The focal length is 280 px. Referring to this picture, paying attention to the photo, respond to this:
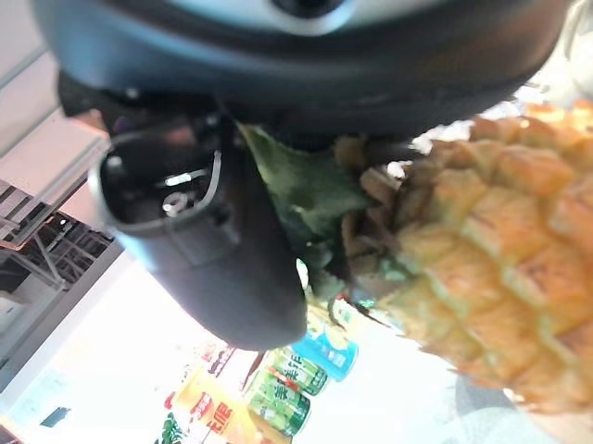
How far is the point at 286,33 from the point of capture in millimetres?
42

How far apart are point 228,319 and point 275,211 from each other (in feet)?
0.105

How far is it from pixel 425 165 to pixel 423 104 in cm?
3.4

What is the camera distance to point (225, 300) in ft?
0.230

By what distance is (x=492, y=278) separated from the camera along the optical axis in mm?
73

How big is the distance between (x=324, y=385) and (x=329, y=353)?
0.187ft

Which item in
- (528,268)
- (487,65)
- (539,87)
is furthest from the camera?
(539,87)

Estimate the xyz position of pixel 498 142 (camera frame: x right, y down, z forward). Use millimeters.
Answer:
(61, -26, 83)

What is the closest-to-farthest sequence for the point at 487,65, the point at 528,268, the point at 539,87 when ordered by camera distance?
the point at 487,65 → the point at 528,268 → the point at 539,87

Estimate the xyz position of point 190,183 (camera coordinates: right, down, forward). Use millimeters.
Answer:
(-21, -9, 56)

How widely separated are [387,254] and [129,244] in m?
0.068

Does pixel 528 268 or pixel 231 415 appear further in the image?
pixel 231 415

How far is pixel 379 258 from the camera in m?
0.086

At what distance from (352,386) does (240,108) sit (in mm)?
400

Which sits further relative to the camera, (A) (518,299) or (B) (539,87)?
(B) (539,87)

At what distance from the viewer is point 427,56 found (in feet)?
0.146

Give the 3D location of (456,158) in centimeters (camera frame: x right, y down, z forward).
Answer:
(4.9, -2.1, 8.4)

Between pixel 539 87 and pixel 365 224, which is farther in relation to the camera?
pixel 539 87

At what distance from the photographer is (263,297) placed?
0.074m

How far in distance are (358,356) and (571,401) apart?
0.339m

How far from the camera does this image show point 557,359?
0.223ft

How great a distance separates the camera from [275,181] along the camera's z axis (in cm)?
7.8

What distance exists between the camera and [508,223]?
0.073 metres
